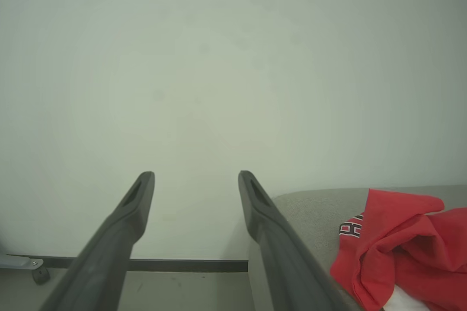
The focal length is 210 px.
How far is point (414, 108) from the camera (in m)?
0.45
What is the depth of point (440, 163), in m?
0.48
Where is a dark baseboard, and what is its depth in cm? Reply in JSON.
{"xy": [139, 264], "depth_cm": 69.5}
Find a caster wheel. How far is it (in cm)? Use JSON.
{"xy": [39, 273], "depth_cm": 65.9}
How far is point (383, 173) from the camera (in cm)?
51.5
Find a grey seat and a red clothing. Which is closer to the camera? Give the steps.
Grey seat: at (314, 210), depth ≈ 40.4 cm
Red clothing: at (408, 249), depth ≈ 21.5 cm
Depths: 21.5 < 40.4
Answer: red clothing
